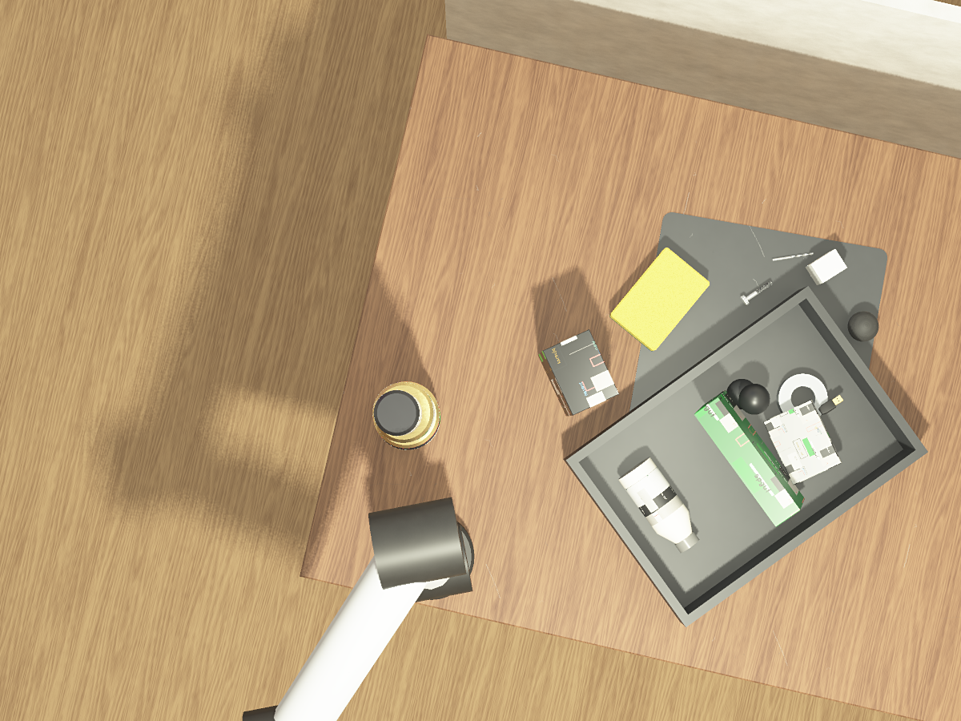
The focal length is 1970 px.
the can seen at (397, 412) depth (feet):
7.4
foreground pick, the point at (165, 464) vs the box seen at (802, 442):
box seen at (802, 442)
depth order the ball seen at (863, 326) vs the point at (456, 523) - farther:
ball seen at (863, 326)
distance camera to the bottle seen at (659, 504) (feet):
8.3
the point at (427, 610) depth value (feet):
11.2
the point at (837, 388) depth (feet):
8.5
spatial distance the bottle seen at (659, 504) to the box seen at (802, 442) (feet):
0.7
